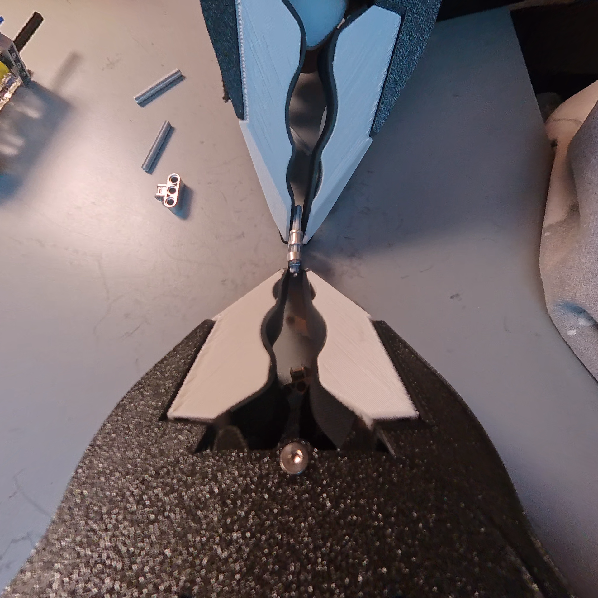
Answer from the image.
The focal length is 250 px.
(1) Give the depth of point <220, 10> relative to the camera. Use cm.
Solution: 9.4 centimeters.
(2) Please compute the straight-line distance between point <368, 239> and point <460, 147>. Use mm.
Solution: 100 millimeters.
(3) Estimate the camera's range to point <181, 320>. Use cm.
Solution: 14.9 centimeters.
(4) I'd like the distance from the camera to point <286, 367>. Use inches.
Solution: 5.7 inches.
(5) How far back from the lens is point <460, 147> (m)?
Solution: 0.179 meters.
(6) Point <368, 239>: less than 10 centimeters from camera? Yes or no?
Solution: No.
